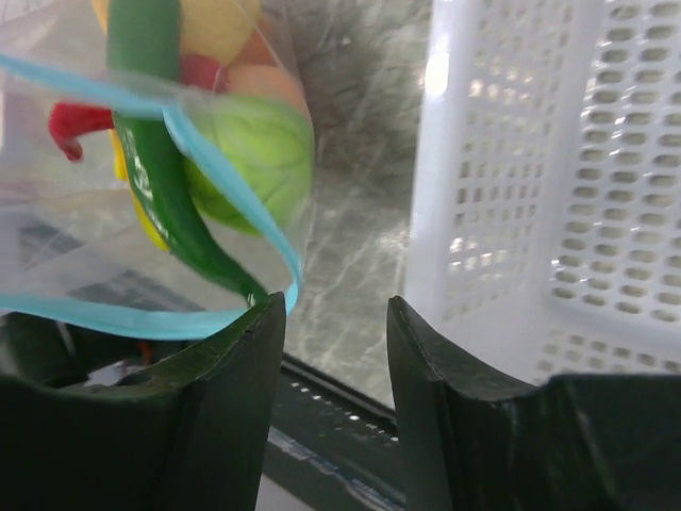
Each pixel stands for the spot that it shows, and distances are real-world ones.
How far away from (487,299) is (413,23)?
0.584 ft

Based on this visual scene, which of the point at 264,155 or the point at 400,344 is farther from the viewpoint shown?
the point at 264,155

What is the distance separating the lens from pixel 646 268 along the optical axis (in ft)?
0.689

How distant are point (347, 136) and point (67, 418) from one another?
278mm

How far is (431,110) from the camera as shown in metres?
0.153

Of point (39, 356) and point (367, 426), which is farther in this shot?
point (39, 356)

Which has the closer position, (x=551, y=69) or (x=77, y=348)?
(x=551, y=69)

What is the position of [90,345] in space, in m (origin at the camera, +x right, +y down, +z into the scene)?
(-0.273, 0.098, 0.438)

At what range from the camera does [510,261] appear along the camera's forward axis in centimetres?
20.4

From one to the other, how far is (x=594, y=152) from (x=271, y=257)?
17.1cm

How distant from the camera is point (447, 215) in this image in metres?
0.161

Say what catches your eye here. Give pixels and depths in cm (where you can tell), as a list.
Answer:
- red chilli (76, 121)
- lime-green ball (266, 153): 18.2 cm
- zipper (213, 160): 13.8 cm
- green pepper (159, 181): 16.4 cm

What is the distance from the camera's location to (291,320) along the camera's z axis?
1.189 feet

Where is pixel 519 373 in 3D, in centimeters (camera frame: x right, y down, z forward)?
(8.1, 5.7, 19.7)

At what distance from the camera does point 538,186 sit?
20.7 cm

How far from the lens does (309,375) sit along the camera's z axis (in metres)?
0.363

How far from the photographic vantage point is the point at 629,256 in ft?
0.699

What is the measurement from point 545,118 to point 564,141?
2.6 centimetres
